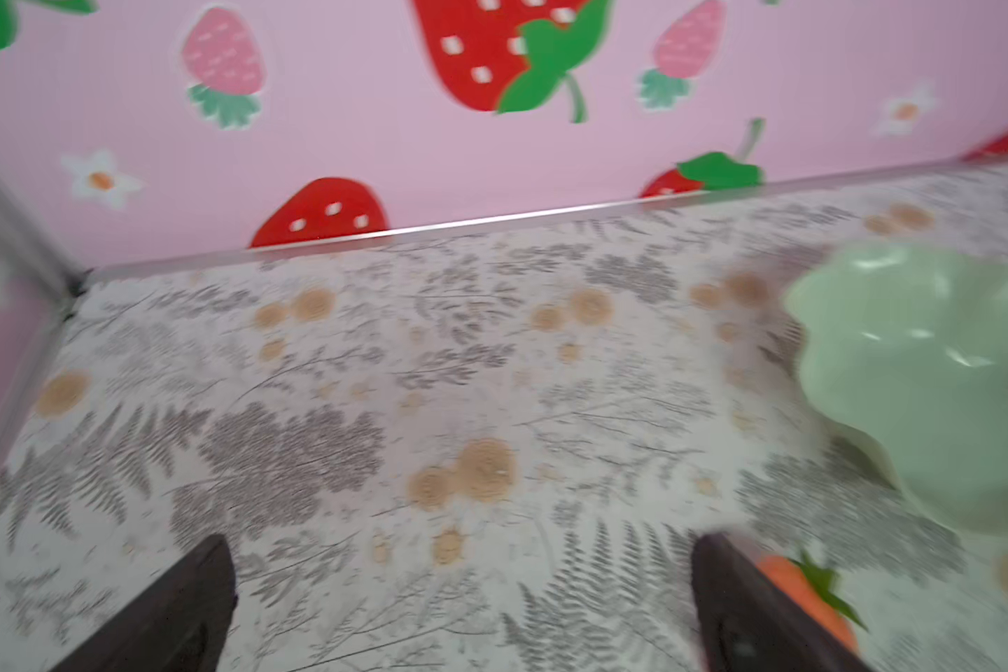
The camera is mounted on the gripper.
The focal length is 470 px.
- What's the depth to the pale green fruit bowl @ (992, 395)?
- Its depth is about 33.3 cm.
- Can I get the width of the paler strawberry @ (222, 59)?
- Probably around 5.1 cm.
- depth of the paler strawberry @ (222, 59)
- I'd estimate 34.2 cm.
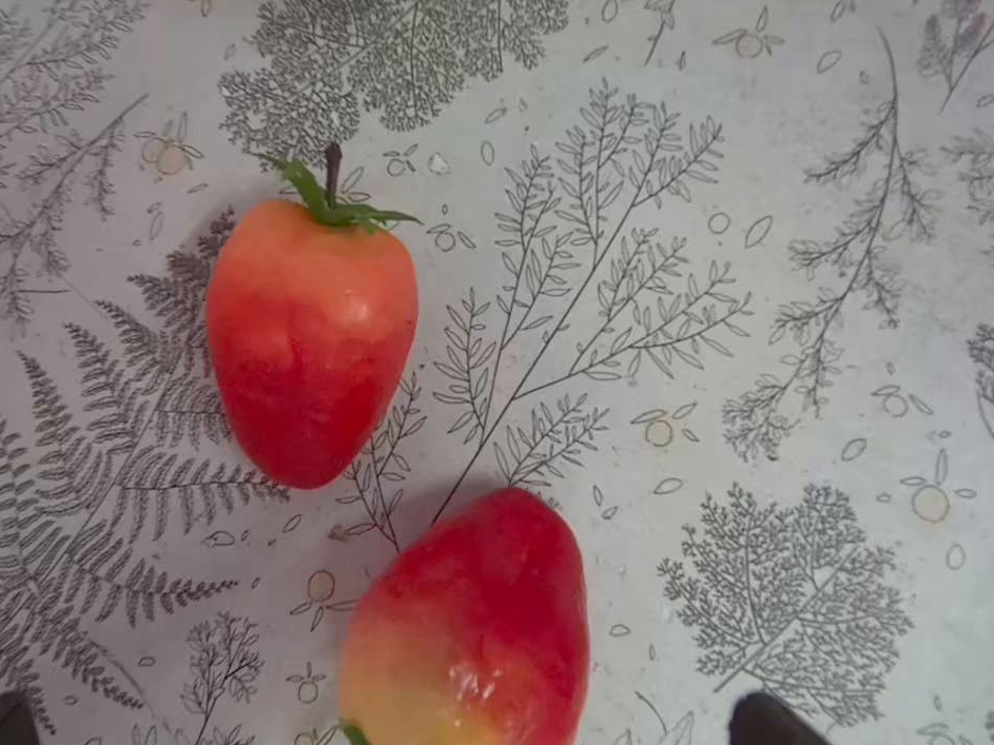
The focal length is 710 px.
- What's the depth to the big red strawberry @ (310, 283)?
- Its depth is about 17.8 cm.
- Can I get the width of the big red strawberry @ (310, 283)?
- Probably around 5.7 cm.
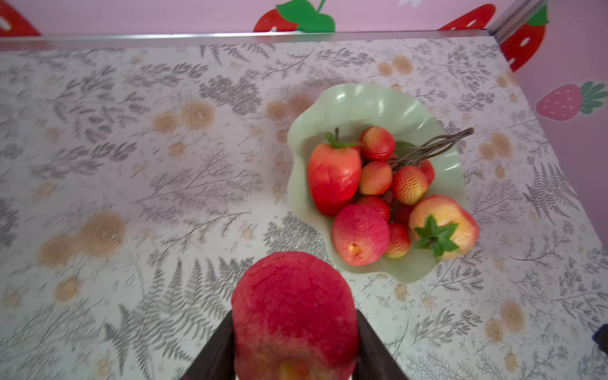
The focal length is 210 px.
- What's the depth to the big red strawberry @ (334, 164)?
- Its depth is about 22.4 cm.
